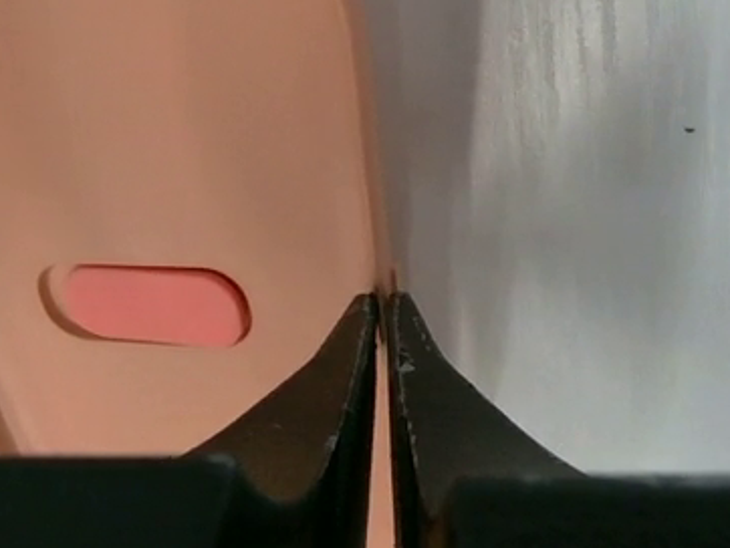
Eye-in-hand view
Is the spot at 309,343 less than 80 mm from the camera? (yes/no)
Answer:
No
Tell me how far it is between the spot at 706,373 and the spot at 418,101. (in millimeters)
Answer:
About 78 mm
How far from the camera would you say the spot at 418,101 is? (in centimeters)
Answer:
About 16.0 cm
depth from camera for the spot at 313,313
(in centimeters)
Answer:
About 15.4 cm
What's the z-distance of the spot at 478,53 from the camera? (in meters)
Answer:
About 0.150 m
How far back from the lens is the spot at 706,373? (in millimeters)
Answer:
About 152 mm
